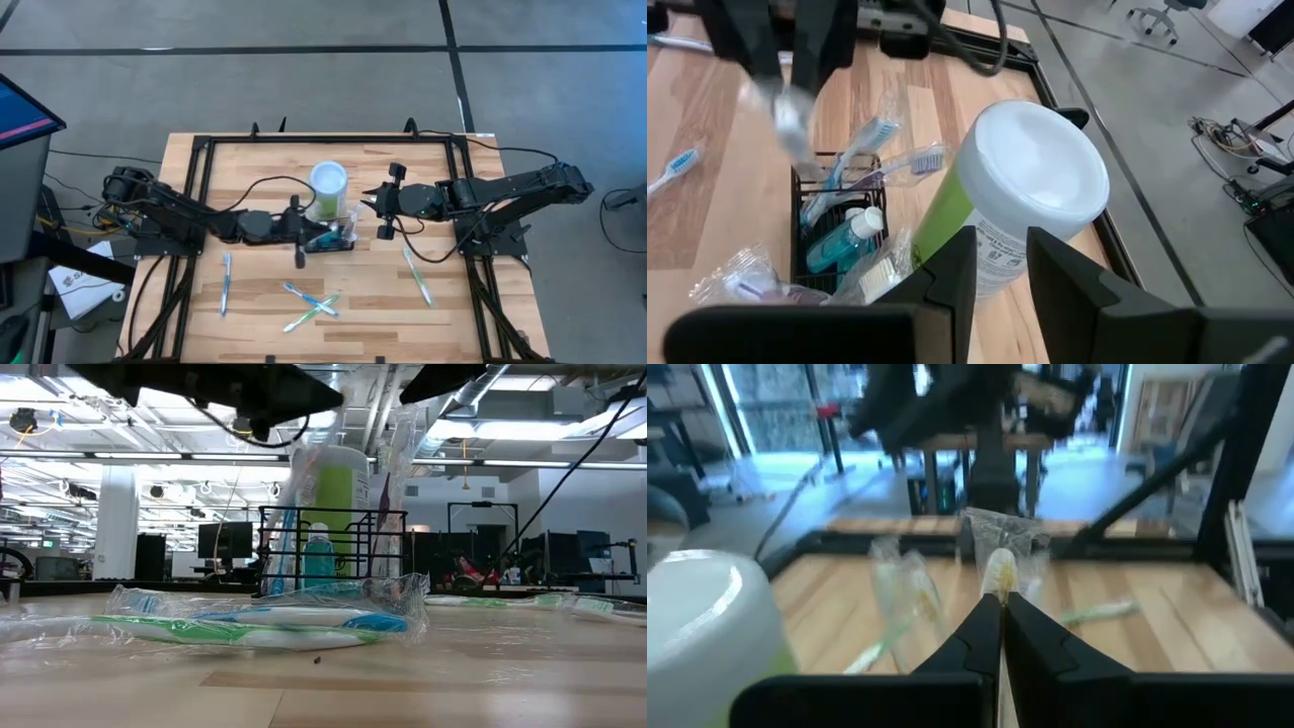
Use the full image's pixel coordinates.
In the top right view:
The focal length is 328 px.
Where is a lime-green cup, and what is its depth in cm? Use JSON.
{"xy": [1026, 192], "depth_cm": 19.3}
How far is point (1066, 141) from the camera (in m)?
0.238
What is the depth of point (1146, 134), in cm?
265.4
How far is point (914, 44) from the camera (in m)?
0.233
